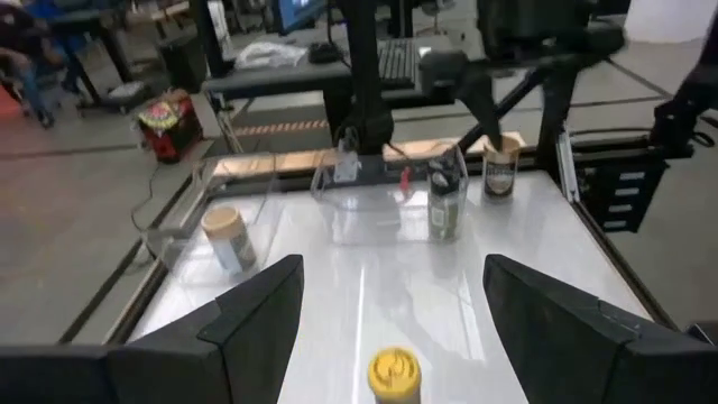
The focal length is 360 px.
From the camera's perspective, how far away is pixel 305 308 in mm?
543

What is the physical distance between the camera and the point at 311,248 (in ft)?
2.123

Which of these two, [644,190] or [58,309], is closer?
[644,190]

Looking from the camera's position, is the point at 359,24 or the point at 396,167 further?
the point at 396,167

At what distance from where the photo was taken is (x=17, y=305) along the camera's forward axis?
6.243 feet

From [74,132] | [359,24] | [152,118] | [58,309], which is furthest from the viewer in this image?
[74,132]

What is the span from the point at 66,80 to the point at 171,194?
3032 millimetres

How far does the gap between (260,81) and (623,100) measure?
324.7cm

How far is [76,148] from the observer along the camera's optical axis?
140.98 inches

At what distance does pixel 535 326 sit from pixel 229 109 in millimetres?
1266

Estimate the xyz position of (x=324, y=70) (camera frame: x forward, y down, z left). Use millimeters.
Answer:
(1048, -391, 108)

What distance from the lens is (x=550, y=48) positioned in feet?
1.149

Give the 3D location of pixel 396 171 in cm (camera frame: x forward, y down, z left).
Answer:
(77.5, -7.3, -7.3)

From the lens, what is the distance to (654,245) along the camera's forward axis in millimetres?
1734

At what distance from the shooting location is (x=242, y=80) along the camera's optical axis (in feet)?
3.524

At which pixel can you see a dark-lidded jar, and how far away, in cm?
(445, 202), 57.7 cm

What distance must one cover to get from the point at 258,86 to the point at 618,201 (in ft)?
3.181

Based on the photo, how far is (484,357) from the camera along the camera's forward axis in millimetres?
447
